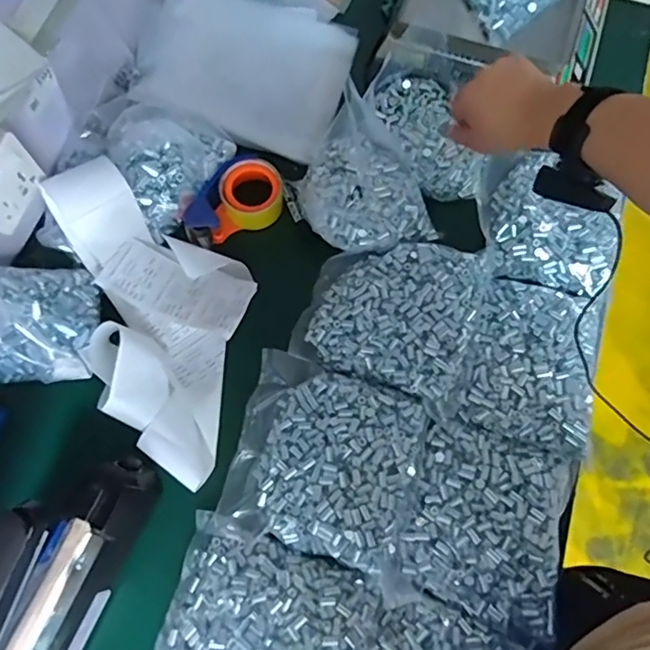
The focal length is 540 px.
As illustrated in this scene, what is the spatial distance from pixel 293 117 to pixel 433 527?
0.609 meters

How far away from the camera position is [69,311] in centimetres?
61.7

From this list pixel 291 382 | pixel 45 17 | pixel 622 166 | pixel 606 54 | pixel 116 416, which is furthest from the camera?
pixel 606 54

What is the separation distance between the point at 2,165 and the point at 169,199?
188 mm

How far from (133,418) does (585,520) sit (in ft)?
3.764

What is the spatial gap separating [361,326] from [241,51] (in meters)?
0.482

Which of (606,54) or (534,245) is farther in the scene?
(606,54)

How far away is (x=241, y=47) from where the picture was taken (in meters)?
0.821

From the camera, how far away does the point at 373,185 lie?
66.9 centimetres

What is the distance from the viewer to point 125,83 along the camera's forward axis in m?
0.779

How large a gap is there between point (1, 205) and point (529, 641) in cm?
72.5

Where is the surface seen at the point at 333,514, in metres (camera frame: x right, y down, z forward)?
(0.009, 0.203, 0.578)

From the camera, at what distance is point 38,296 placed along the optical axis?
611 mm

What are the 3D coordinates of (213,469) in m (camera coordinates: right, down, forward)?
(-0.130, 0.168, 0.626)

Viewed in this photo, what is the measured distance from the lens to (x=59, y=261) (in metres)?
0.703

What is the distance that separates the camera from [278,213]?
0.739 meters

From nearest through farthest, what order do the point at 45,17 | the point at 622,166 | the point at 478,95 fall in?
the point at 45,17 → the point at 622,166 → the point at 478,95

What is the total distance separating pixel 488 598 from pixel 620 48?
824 mm

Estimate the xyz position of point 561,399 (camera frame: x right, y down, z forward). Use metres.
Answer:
(0.270, 0.085, 0.614)

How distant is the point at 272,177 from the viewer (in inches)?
27.92

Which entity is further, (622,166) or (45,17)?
(622,166)

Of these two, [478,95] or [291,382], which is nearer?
[478,95]

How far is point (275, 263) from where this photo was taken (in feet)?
3.056
